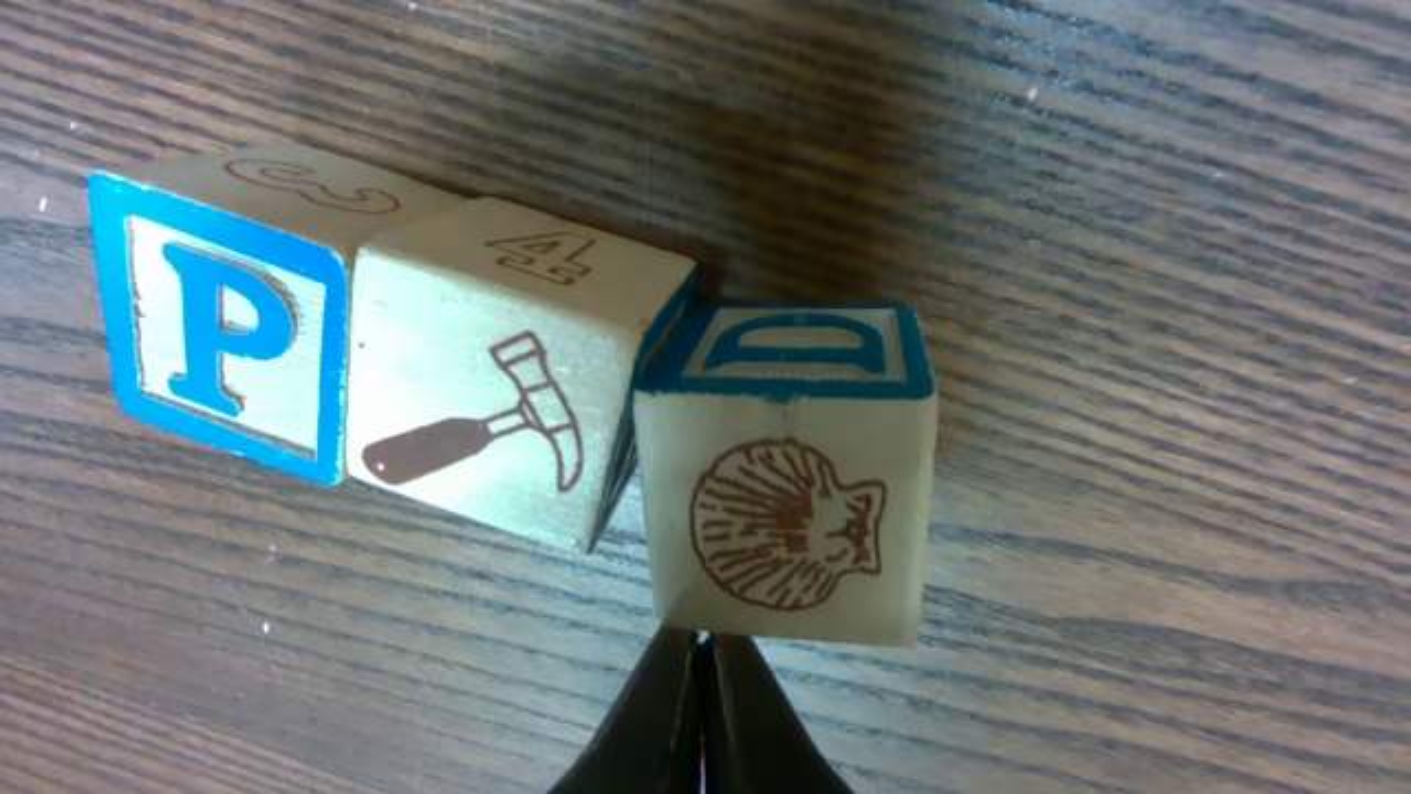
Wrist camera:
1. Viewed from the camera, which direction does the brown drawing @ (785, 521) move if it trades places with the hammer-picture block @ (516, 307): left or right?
left
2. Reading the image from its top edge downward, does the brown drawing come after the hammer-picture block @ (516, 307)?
yes
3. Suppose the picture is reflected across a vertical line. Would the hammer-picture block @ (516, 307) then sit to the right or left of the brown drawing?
right
